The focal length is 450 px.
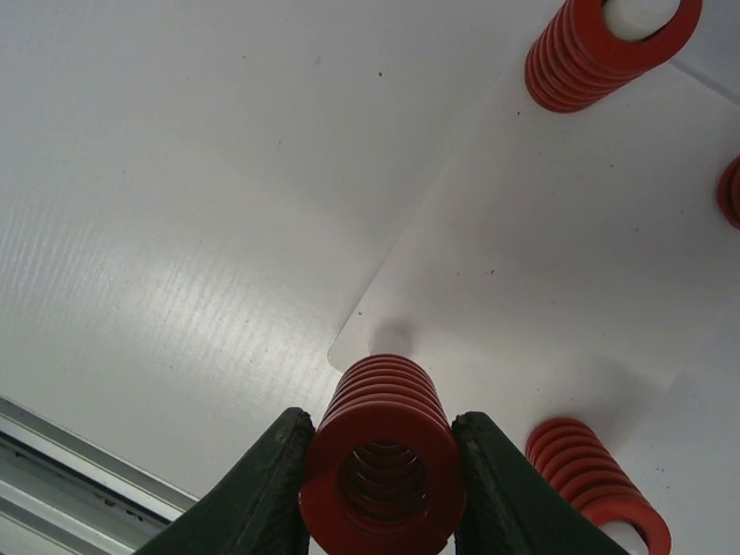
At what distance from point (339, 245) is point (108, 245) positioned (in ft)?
0.333

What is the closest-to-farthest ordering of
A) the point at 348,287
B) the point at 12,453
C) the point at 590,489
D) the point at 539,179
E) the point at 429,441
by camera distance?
the point at 429,441, the point at 590,489, the point at 539,179, the point at 348,287, the point at 12,453

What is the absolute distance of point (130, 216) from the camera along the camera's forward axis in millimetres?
193

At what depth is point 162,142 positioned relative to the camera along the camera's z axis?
187 millimetres

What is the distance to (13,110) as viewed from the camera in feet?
0.620

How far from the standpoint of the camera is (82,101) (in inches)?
7.34

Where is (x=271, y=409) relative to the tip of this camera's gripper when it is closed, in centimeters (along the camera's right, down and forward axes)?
(-4.6, 2.5, 10.6)

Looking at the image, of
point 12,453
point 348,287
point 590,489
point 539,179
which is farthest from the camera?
point 12,453

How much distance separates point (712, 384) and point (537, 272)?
9.3 centimetres

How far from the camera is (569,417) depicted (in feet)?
0.591

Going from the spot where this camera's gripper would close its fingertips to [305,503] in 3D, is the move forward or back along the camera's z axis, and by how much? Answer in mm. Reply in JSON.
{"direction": "back", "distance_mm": 39}

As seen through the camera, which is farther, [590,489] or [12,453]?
[12,453]

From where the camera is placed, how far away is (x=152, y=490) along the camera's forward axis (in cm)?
22.1

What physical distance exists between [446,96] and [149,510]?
0.239 m

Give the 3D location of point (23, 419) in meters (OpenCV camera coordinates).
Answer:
(-0.170, 0.068, 0.219)

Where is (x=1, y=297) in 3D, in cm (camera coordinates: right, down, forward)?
(-16.8, 0.8, 20.3)

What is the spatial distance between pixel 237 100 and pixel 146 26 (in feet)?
0.154

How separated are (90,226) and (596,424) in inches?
8.99

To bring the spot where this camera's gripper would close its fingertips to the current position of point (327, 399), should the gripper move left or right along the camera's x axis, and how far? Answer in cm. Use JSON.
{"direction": "left", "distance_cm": 2.0}

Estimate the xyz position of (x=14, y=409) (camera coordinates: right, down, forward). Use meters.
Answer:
(-0.174, 0.063, 0.218)

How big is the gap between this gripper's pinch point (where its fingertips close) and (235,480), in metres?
0.039

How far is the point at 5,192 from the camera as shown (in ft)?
0.640

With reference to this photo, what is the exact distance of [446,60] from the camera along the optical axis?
175 millimetres

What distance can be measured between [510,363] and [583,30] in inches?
4.59

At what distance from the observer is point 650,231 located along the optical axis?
0.551 ft
